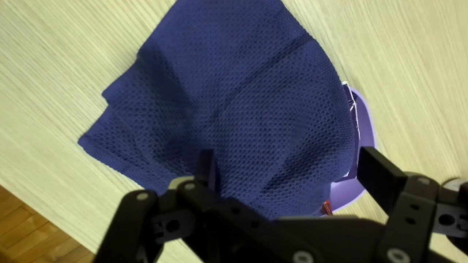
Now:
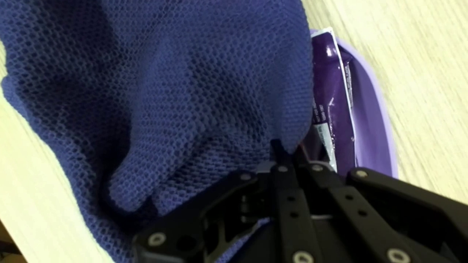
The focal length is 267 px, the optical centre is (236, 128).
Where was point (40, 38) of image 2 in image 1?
[160, 116]
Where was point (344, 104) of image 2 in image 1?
[354, 123]
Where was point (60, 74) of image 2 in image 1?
[172, 136]
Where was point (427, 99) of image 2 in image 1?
[385, 105]
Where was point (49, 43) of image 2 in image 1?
[164, 117]
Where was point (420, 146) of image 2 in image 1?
[381, 130]
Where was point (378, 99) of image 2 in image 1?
[369, 116]
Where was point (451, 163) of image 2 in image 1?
[396, 136]
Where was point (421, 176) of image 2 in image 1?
[382, 146]
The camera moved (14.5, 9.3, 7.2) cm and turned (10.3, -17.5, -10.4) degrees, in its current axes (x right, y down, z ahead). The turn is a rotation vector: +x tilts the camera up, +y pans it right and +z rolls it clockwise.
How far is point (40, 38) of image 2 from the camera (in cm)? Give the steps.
In image 1: (160, 116)
Lens distortion: small
Without the rotation = (160, 116) rotated by (-10.3, 17.5, 10.4) degrees = (242, 158)
Disparity in x = 242 − 40 = 202 px
Pixels from centre = 242 − 236 = 6 px
Depth = (focal length × move right − pixels from centre × move ahead) ÷ disparity = (267 × 14.5 − 6 × 7.2) ÷ 202 = (3871.5 − 43.2) ÷ 202 = 3828.3 ÷ 202 = 19.0 cm
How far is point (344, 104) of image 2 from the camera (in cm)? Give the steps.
In image 1: (354, 123)
Lens distortion: small
Without the rotation = (354, 123) rotated by (-10.3, 17.5, 10.4) degrees = (469, 211)
Disparity in x = 469 − 344 = 125 px
Pixels from centre = 469 − 236 = 233 px
Depth = (focal length × move right − pixels from centre × move ahead) ÷ disparity = (267 × 14.5 − 233 × 7.2) ÷ 125 = (3871.5 − 1677.6) ÷ 125 = 2193.9 ÷ 125 = 17.6 cm
